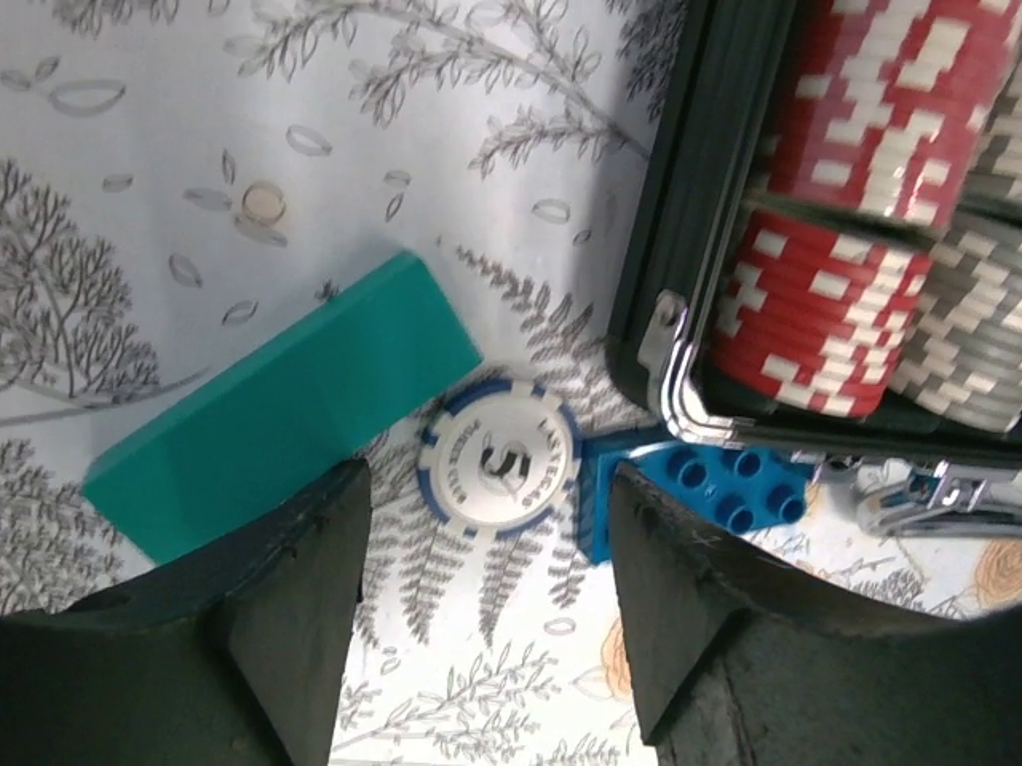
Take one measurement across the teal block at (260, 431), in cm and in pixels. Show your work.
Actual span ≈ 7.6 cm
Opposite edges: (119, 527), (448, 304)
Span in pixels = √((448 − 119)² + (527 − 304)²) = 397 px
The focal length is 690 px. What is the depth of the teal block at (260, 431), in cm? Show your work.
Depth = focal length × actual span / span in pixels = 690 × 7.6 / 397 = 13.2 cm
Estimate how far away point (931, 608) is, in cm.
23.9
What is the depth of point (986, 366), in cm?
13.9
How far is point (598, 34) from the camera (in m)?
0.138
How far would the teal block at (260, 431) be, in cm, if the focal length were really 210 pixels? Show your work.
Depth = focal length × actual span / span in pixels = 210 × 7.6 / 397 = 4.0 cm
